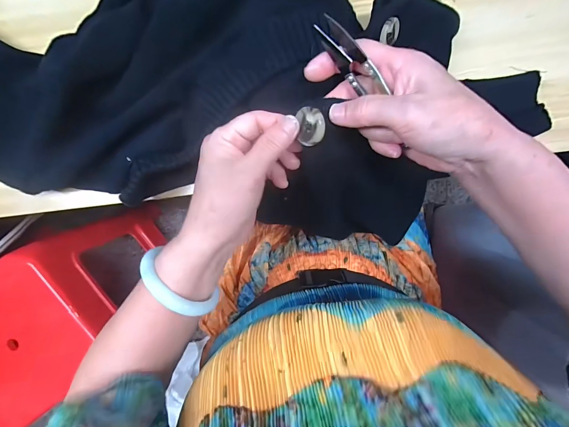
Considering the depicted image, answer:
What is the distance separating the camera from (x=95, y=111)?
309mm

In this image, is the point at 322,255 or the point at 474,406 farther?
the point at 322,255

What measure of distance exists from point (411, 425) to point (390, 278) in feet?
0.768

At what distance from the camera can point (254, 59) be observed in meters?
0.283

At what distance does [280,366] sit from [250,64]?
0.831 ft

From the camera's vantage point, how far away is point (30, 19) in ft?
1.198

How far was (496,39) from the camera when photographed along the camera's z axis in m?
0.338

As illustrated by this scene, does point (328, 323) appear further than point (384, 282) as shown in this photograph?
No

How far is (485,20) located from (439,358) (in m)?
0.354

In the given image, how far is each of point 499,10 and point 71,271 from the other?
844 millimetres

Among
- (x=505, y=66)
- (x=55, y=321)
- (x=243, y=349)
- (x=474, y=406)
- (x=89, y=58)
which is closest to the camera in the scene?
(x=474, y=406)

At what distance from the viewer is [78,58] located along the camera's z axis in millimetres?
298

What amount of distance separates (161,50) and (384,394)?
0.329m

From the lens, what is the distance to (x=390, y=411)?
175 mm

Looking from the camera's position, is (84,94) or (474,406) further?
(84,94)

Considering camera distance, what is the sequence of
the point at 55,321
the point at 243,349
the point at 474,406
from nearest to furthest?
1. the point at 474,406
2. the point at 243,349
3. the point at 55,321

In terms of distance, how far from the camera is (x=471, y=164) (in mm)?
204

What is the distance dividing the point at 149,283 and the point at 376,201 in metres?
0.223

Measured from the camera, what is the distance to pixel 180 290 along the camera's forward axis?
0.232m

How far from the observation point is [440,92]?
0.187 m

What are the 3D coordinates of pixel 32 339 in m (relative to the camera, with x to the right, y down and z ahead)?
(-0.521, 0.261, 0.637)

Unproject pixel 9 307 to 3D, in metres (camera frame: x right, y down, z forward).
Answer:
(-0.554, 0.190, 0.620)

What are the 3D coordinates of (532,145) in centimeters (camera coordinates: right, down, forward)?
(15.7, -4.3, 19.5)
